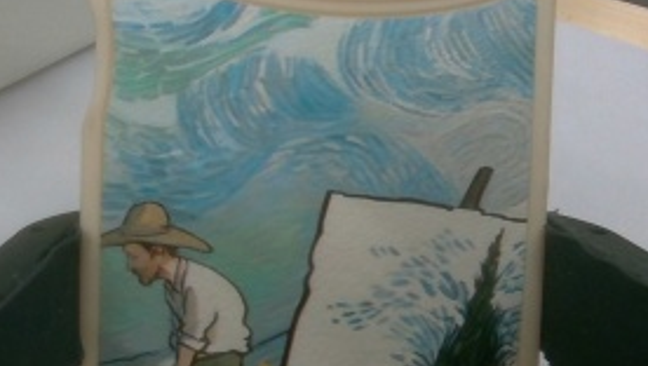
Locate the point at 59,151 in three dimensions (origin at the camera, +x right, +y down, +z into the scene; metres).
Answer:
(-0.136, -0.016, 0.249)

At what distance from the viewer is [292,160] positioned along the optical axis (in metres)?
0.08

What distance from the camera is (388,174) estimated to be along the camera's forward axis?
7.8 centimetres

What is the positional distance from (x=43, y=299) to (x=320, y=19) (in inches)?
2.21

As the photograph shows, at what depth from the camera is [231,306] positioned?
0.245 ft

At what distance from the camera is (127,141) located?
7.3 cm

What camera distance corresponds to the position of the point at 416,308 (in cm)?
7.9

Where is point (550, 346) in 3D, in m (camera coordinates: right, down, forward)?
(0.037, 0.027, 0.087)

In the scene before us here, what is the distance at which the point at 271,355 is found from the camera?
0.247 feet

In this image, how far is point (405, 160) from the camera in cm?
7.8

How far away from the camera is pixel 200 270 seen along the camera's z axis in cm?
7.4

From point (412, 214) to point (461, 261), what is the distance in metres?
0.01

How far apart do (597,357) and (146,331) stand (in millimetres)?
66

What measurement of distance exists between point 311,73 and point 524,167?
0.04m

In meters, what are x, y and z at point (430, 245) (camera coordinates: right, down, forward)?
(0.016, 0.009, 0.079)

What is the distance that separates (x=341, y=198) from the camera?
7.7cm

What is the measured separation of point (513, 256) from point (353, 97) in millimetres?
35
